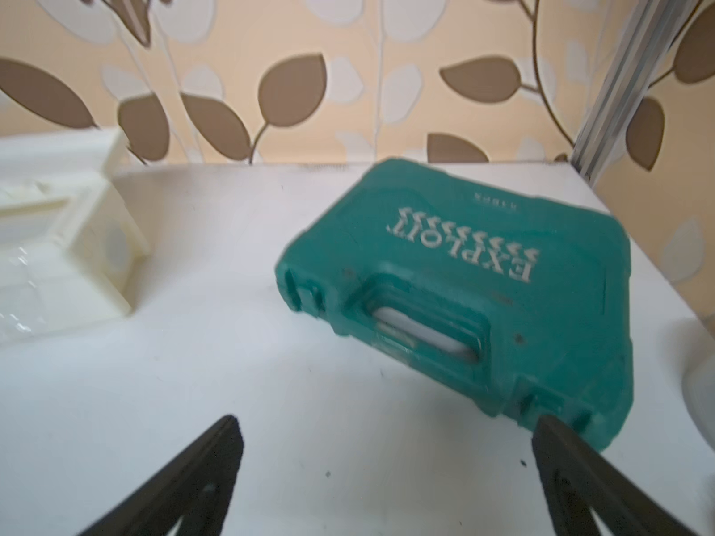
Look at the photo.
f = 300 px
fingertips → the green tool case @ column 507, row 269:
16.0cm
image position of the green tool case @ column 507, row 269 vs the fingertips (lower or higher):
higher
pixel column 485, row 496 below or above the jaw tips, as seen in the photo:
below
